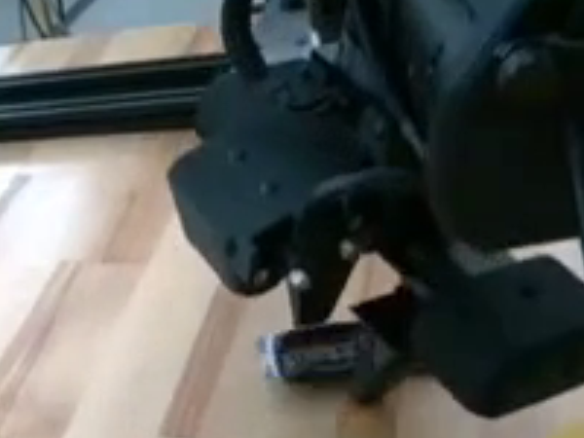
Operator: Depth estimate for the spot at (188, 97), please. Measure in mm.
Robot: Depth: 653 millimeters.
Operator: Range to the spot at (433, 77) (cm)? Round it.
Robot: I'd say 24 centimeters.
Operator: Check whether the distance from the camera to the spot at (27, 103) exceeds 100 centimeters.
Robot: Nope
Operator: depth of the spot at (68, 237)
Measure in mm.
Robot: Depth: 561 millimeters.
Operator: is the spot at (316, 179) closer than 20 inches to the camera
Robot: Yep
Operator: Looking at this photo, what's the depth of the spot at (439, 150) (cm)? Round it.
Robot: Estimated at 24 centimeters.
